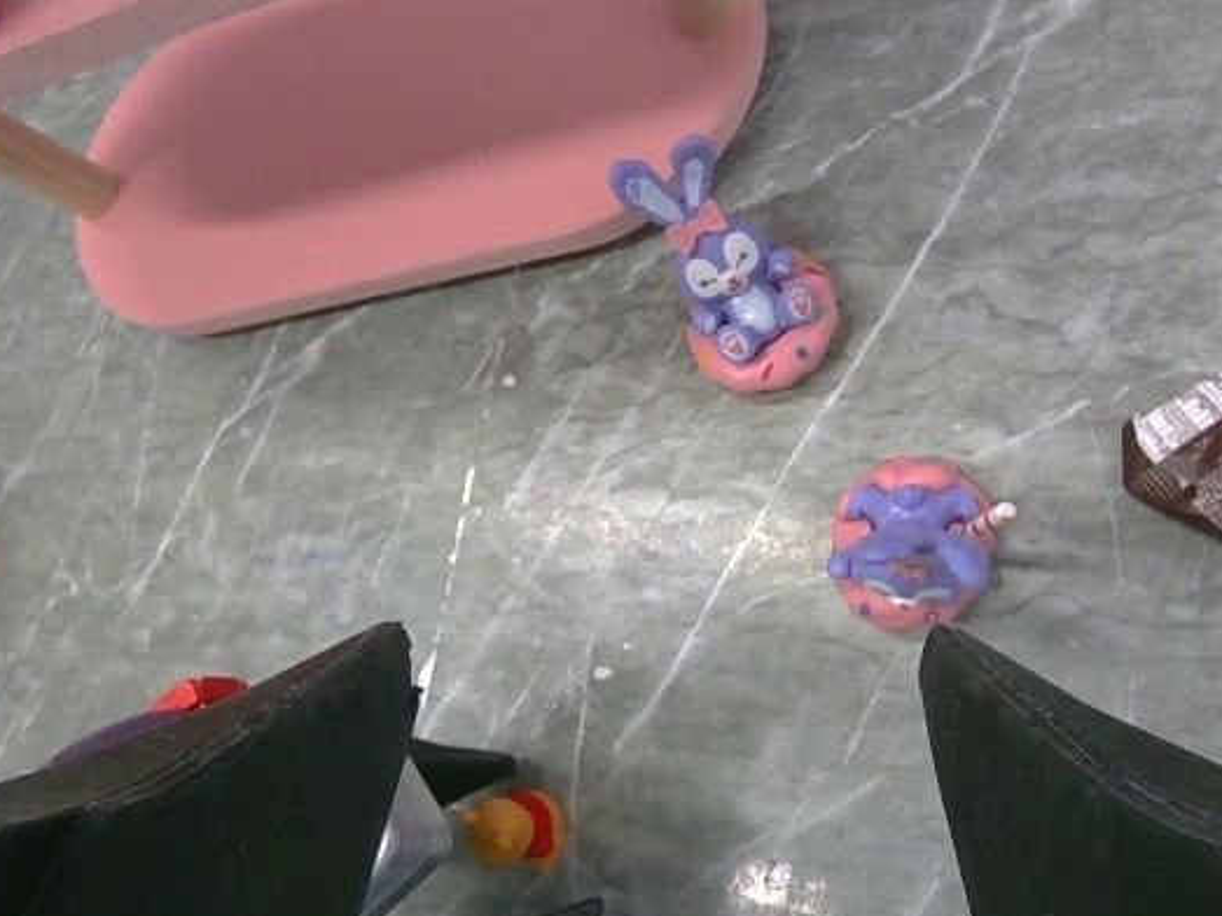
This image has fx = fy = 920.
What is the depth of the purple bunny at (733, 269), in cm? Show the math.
Actual size ≈ 7.3 cm
Edges: (673, 170), (775, 338)
Size in pixels = √((775 - 673)² + (338 - 170)²) = 197 px
Distance = focal length · actual size / size in pixels = 920 · 7.3 / 197 = 34.1 cm
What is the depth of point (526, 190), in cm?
40.6
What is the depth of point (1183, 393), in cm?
30.5
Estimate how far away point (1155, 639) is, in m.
0.313
